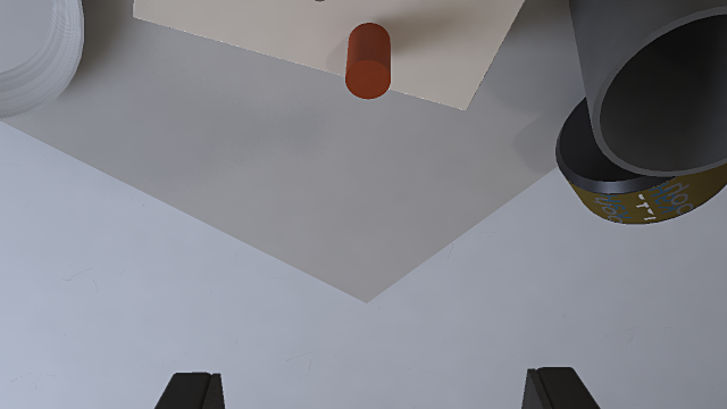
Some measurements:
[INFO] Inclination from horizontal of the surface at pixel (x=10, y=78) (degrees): 36 deg
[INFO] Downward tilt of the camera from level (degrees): 45 deg
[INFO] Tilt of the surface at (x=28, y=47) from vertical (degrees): 90 deg
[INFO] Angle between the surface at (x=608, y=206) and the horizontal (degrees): 41 deg
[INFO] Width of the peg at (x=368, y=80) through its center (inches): 0.7 inches
